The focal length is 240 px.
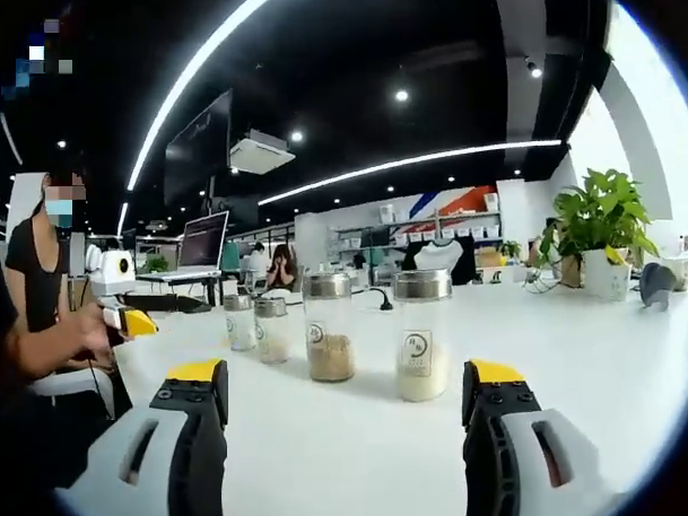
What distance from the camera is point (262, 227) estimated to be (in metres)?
6.046

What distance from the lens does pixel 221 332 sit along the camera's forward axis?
0.429 metres

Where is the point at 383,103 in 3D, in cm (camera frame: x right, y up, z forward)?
(52.0, 204.7, 265.5)

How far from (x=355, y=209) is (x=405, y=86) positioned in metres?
3.699

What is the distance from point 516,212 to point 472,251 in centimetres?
411.2

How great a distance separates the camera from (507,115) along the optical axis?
7.740ft

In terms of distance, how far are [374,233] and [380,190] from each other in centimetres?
194.2

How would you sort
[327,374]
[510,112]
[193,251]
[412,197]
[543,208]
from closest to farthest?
1. [327,374]
2. [193,251]
3. [510,112]
4. [543,208]
5. [412,197]

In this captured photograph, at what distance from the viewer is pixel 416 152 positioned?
157.31 inches

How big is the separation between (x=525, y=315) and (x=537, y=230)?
4.785 m

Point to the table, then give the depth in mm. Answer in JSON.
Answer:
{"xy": [359, 461], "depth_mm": 113}

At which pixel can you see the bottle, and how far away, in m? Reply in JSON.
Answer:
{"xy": [421, 335], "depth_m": 0.181}

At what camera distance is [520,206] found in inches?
151.34

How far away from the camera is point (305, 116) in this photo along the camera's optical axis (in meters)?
2.910

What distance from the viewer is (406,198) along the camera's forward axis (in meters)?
5.389

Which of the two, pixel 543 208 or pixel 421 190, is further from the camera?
pixel 421 190

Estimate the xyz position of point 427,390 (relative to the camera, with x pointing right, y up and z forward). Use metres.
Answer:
(0.074, -0.118, 0.180)

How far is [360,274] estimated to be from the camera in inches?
175.01

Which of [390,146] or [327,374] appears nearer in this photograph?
[327,374]
